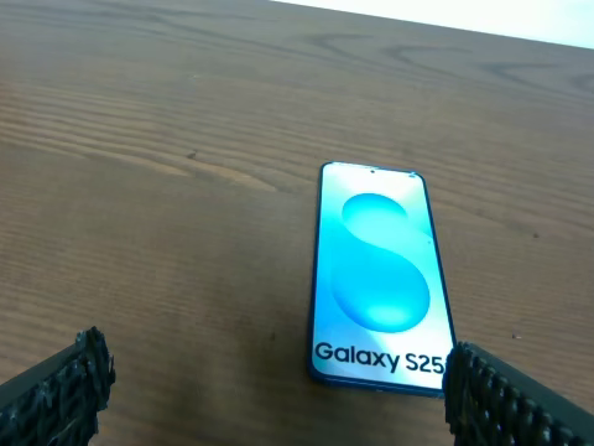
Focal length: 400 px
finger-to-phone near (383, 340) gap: 12.0 centimetres
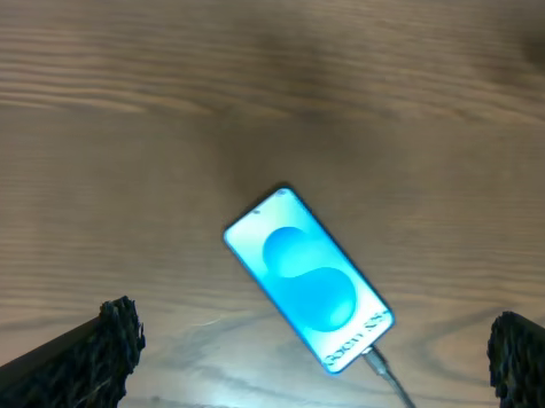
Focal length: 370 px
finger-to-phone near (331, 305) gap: 23.6 centimetres
